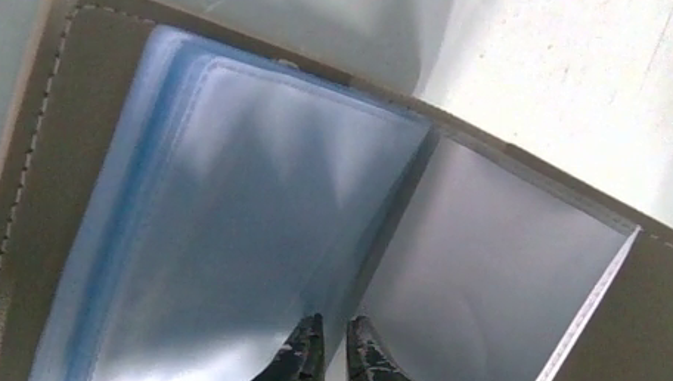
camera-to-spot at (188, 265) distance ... 4.6 inches
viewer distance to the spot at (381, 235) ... 5.7 inches
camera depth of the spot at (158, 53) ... 3.8 inches
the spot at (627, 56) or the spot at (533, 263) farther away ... The spot at (627, 56)
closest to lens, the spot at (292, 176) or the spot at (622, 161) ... The spot at (292, 176)
